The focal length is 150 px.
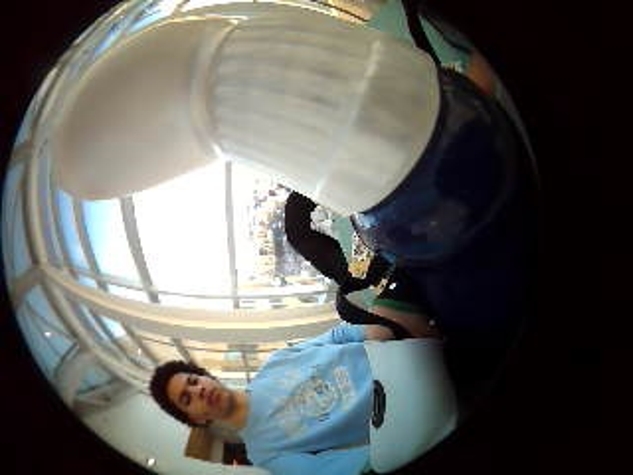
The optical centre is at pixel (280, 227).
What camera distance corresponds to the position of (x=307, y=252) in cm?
84.3

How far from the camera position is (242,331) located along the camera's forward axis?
1.226 m

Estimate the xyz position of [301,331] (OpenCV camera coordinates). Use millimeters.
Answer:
(199, 1006, 1286)

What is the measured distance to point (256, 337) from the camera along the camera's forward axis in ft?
4.072

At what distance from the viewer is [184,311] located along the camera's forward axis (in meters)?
1.378

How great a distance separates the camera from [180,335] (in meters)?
1.176

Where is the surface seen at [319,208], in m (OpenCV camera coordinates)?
(0.205, -0.097, 0.799)

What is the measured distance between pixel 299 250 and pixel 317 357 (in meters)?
0.546

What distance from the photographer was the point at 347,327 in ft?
1.505

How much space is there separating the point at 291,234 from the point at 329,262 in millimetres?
257

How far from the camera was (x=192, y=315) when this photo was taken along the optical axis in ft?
4.505

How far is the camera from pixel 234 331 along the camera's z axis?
1219 millimetres

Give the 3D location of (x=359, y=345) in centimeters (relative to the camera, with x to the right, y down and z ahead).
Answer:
(23.9, 36.4, 36.1)

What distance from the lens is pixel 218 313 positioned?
1.405m
